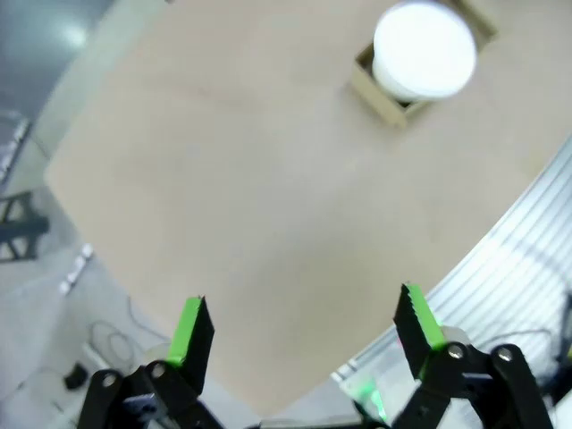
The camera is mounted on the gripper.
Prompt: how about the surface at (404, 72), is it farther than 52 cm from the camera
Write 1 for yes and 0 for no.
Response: 0

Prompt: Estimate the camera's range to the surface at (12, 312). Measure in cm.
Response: 175.1

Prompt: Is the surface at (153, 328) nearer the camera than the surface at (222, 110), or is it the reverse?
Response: surface at (222, 110)

